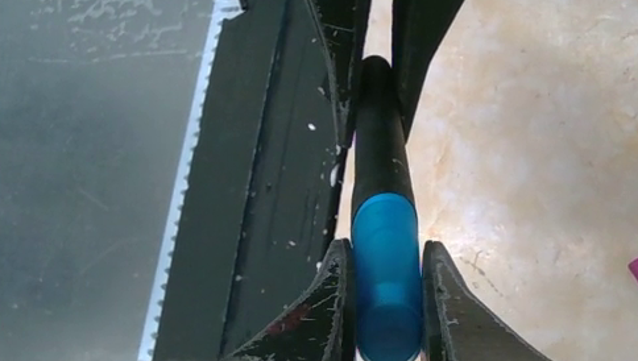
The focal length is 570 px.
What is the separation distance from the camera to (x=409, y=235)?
0.129 m

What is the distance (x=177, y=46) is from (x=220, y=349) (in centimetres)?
23.3

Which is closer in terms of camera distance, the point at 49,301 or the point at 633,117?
the point at 633,117

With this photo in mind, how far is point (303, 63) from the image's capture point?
1.321 feet

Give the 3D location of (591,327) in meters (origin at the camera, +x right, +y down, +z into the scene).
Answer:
(0.139, 0.075, 0.273)

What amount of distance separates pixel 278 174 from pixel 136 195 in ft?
0.397

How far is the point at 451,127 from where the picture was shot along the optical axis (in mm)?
339

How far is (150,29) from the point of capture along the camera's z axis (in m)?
0.483

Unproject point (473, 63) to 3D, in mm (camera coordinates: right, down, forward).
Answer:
(95, -72, 341)

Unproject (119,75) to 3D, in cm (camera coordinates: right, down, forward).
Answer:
(-15.7, -8.4, 48.8)

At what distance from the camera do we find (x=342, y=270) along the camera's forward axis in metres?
0.120

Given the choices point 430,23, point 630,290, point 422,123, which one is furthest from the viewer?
point 422,123

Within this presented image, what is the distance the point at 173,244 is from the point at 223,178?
0.058 metres

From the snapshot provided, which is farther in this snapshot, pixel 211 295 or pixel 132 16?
pixel 132 16

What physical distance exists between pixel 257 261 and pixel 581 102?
0.224 meters

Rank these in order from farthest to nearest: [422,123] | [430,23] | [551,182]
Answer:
1. [422,123]
2. [551,182]
3. [430,23]

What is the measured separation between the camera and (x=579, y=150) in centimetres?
29.6

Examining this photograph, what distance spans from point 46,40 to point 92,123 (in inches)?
4.51

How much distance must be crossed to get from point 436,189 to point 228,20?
8.47 inches

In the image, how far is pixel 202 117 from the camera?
0.433m

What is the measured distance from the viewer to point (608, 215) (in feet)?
0.923

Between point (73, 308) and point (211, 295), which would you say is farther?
point (73, 308)

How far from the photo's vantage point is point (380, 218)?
0.429 ft
